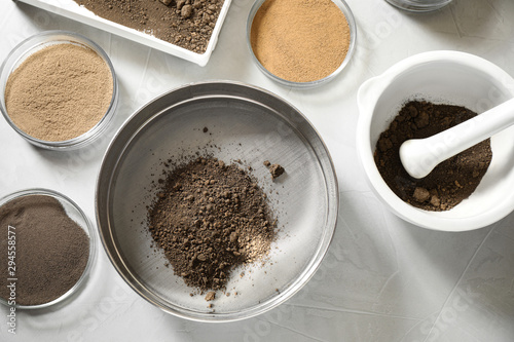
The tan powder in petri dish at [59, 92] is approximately 0.092 metres in width.
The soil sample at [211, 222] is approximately 0.106 metres in width.
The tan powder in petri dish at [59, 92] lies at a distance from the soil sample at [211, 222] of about 0.168 metres.
